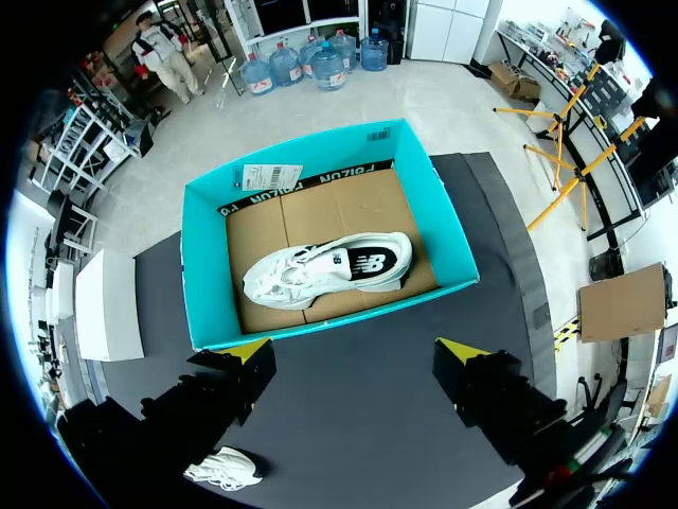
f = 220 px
farther from lens, the teal shoebox @ (206, 277) or point (360, 107): point (360, 107)
point (221, 199) camera range: 15.0 inches
point (354, 173) camera distance: 17.4 inches
